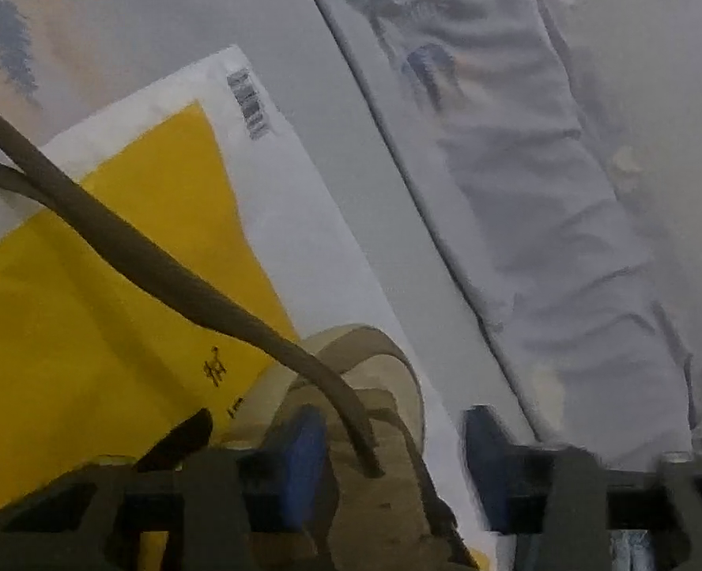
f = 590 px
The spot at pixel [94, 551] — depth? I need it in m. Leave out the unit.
0.067

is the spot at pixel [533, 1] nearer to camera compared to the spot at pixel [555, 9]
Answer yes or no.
Yes

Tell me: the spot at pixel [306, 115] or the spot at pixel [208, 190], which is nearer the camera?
spot at pixel [208, 190]

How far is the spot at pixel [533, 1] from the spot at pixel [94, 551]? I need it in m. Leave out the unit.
0.893

